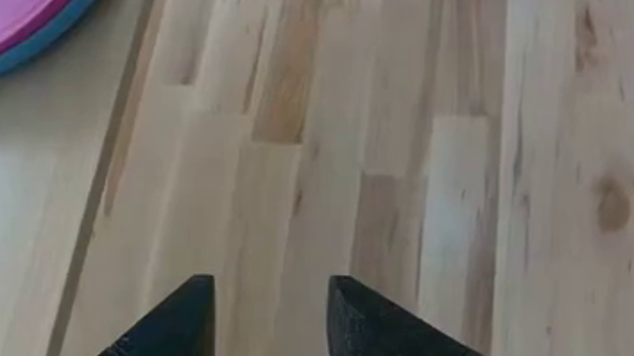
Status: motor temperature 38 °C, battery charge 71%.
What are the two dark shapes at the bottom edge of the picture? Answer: The gripper's fingers
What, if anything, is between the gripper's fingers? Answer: The gripper isn't holding anything; its fingers are open and empty.
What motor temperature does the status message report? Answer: The motor temperature is reported as 38 °C.
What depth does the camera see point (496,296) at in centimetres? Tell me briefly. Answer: The camera is 37.4 centimeters from point (496,296).
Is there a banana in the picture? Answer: No, there is no banana in view.
